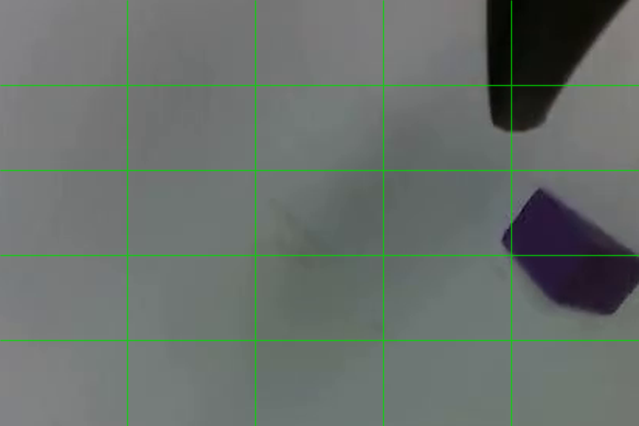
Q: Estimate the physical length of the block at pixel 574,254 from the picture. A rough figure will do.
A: 0.06 meters
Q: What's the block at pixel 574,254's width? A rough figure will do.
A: 0.03 meters
